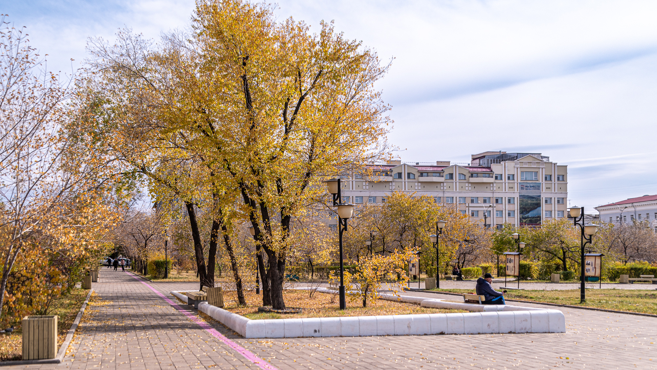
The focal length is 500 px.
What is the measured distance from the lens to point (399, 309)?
49.6 ft

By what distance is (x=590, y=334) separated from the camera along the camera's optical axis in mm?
11516

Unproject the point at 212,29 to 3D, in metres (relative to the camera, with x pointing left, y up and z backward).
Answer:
(3.28, 4.38, -14.11)

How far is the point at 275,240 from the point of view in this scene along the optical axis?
1409cm

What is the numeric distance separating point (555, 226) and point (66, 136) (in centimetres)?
3946

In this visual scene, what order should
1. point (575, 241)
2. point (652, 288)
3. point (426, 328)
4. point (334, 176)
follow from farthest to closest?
point (575, 241)
point (652, 288)
point (334, 176)
point (426, 328)

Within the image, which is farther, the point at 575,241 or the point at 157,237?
the point at 157,237

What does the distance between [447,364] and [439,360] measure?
31cm

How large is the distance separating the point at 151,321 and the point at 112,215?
4.44 m

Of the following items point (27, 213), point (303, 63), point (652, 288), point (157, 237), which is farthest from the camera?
point (157, 237)

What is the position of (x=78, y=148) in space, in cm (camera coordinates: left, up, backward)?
(528, 78, -1058)

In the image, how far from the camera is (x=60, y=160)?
999 cm

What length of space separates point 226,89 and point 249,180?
2.77 meters

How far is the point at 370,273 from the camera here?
50.4 feet

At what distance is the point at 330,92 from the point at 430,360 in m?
8.92

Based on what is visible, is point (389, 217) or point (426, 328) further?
point (389, 217)

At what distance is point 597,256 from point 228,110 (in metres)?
19.7

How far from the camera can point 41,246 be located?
10141 millimetres

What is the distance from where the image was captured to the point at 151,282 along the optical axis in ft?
117

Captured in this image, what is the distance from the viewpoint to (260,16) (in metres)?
14.5

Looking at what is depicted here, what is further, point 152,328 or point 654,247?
point 654,247

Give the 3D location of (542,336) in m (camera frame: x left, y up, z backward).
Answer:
(-4.78, -3.38, -11.16)

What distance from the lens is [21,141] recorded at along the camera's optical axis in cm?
930
